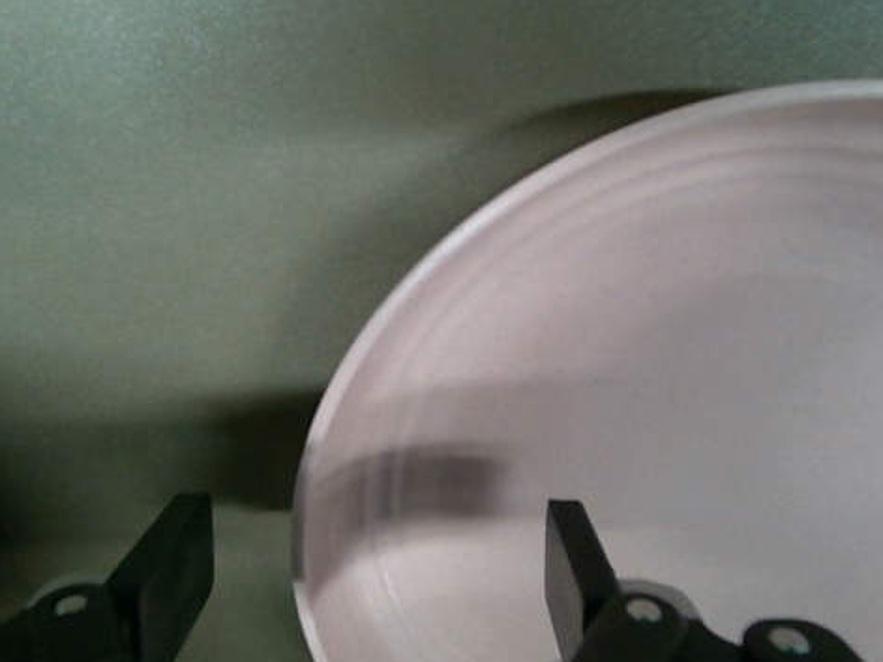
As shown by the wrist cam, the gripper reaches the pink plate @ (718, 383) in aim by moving up.
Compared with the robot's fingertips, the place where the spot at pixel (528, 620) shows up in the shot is lower.
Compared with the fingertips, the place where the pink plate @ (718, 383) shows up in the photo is higher.
